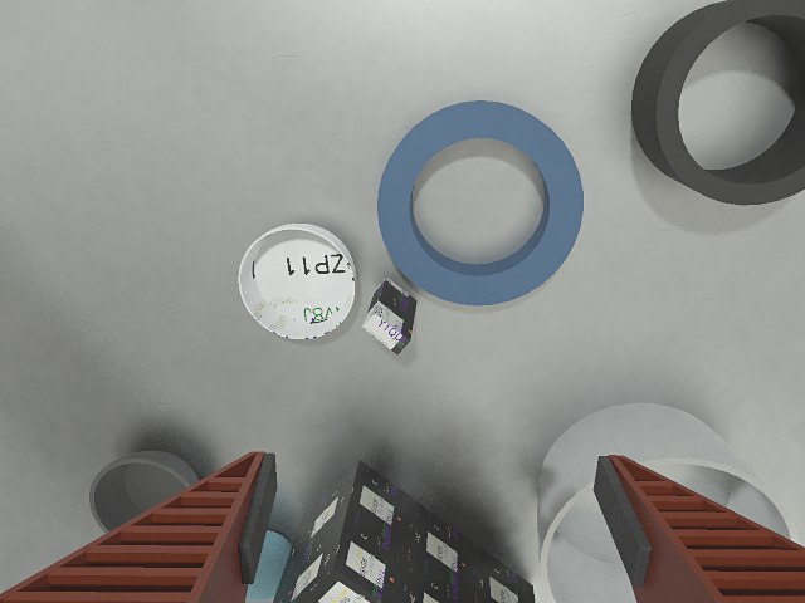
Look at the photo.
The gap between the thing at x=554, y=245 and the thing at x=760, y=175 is 37 mm.
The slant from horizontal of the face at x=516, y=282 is 0 degrees.
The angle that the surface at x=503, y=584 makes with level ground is 90 degrees.
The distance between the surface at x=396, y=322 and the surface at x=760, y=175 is 200 mm.
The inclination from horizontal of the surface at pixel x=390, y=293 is 90 degrees.
